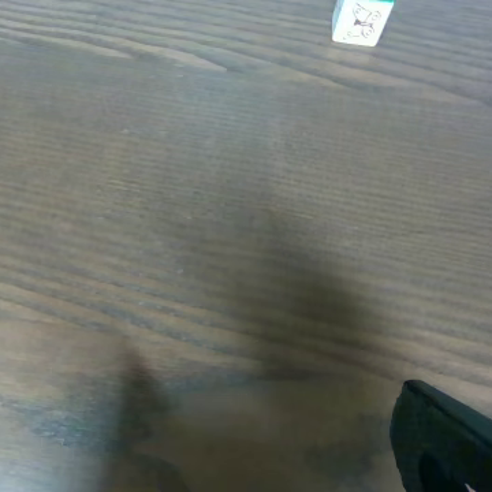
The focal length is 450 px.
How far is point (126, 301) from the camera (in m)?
0.20
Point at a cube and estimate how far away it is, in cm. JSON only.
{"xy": [364, 28], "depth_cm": 28.7}
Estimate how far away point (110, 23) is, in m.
0.30
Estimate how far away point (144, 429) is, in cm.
17.3
